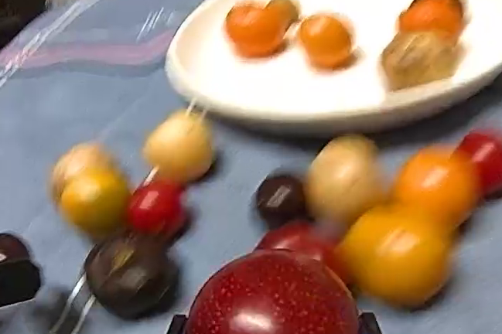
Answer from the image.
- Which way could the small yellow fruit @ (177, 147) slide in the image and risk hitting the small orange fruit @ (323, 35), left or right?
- right
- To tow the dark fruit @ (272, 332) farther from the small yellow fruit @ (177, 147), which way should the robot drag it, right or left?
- right
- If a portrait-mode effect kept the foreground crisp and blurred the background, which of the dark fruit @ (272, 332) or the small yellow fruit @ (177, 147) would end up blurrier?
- the small yellow fruit
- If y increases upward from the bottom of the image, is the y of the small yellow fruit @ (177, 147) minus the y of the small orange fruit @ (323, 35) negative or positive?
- negative
